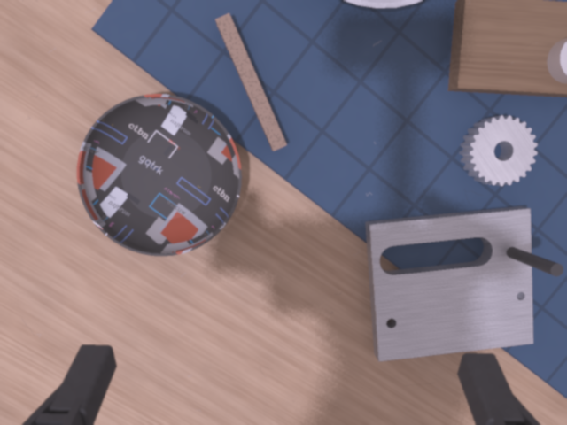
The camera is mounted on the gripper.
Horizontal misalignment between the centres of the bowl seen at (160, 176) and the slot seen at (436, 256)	8.1 inches
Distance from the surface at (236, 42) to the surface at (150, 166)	4.1 inches
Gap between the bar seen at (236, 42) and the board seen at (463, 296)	3.3 inches
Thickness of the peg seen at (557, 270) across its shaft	0.3 inches
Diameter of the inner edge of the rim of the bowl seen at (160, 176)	4.1 inches
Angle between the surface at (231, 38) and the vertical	90 degrees
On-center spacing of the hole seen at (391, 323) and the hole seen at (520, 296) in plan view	4.0 inches
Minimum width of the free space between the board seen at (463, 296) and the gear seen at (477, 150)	0.7 inches
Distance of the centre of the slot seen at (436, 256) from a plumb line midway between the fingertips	5.1 inches
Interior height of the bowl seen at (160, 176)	1.0 inches
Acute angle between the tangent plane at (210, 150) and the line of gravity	64 degrees
